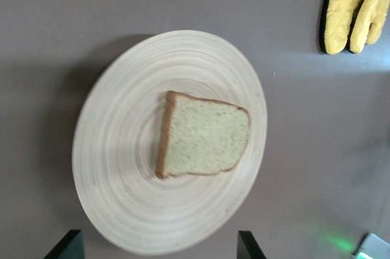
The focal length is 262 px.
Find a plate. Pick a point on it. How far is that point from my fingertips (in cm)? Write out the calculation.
Where the fingertips would meet: at (160, 246), depth ~ 16.4 cm
Plate: at (114, 185), depth ~ 32.5 cm
Forward = object depth - fingertip depth = 32.5 - 16.4 = 16.1 cm
Right of the fingertips ~ -6.7 cm
Down from the fingertips ~ -1.5 cm
Straight-line distance = sqrt(forward**2 + right**2 + down**2) = sqrt(16.1**2 + (-6.7)**2 + (-1.5)**2) = 17.5 cm
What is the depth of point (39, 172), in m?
0.292
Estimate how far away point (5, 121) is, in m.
0.261
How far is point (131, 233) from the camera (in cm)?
34.6
